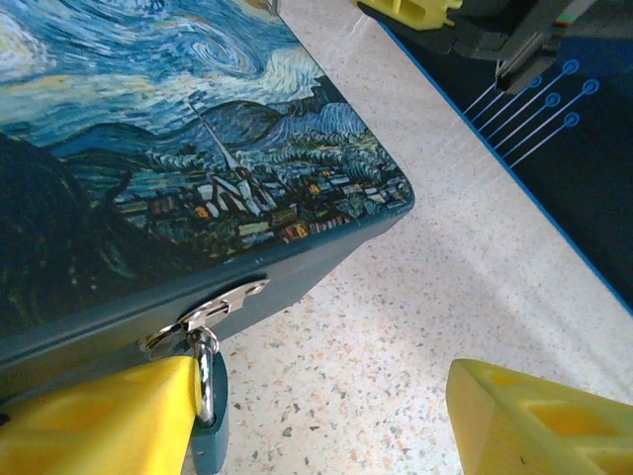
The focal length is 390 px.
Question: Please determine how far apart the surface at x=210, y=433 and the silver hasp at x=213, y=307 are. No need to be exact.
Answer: 3 centimeters

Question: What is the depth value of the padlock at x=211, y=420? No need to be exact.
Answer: 9 centimeters

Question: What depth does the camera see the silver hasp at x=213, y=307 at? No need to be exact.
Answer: 8 centimeters

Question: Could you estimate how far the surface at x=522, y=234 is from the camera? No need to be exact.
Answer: 41 centimeters

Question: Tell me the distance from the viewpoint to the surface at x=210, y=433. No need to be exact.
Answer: 9 centimeters

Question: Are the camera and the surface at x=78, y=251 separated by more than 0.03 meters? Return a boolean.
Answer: true

